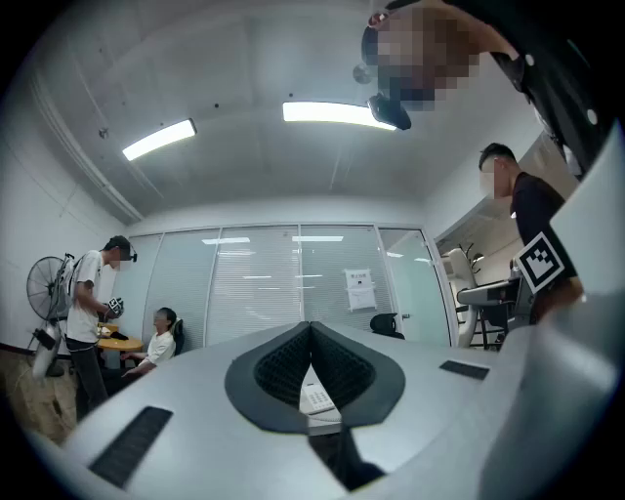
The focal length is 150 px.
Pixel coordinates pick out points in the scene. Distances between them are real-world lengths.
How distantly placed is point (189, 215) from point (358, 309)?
2.77m

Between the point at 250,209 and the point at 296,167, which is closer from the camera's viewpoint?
the point at 250,209

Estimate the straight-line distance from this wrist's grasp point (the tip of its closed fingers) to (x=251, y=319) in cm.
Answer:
160.8

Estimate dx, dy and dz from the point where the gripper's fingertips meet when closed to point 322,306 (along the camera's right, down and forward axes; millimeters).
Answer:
(132, 553, 1419)

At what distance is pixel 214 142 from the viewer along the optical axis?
1.80 metres

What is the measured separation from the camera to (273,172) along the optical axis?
2387 millimetres

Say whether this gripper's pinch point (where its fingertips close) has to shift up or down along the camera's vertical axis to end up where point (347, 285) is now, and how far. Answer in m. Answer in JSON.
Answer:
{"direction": "down", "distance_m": 0.355}

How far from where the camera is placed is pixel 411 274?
1780 millimetres

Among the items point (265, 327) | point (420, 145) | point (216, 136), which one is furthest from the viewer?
point (420, 145)

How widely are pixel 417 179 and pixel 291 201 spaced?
2.50 m

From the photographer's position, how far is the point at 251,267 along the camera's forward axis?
5.473 ft

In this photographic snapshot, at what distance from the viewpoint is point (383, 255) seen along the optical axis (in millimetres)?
1826

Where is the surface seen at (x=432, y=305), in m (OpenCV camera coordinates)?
(1.690, 0.762, 1.621)

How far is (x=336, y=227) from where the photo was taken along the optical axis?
1.98 metres

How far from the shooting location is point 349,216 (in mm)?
2072

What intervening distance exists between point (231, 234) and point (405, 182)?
3315mm

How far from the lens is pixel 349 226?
78.36 inches

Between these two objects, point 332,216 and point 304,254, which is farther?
point 332,216

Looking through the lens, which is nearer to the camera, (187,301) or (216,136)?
(187,301)

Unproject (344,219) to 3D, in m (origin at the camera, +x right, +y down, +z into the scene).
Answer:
(0.490, -0.442, 2.040)

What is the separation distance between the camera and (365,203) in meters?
2.20

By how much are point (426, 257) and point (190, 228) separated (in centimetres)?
358.5

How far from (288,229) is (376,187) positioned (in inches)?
68.98

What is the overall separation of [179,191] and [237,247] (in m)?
1.95

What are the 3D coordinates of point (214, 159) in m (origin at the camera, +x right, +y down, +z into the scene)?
(-1.659, -1.579, 2.059)

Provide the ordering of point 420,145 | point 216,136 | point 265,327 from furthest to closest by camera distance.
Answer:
point 420,145 → point 216,136 → point 265,327

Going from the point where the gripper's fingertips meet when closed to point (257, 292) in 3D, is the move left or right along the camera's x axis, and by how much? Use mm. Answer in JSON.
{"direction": "left", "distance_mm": 590}
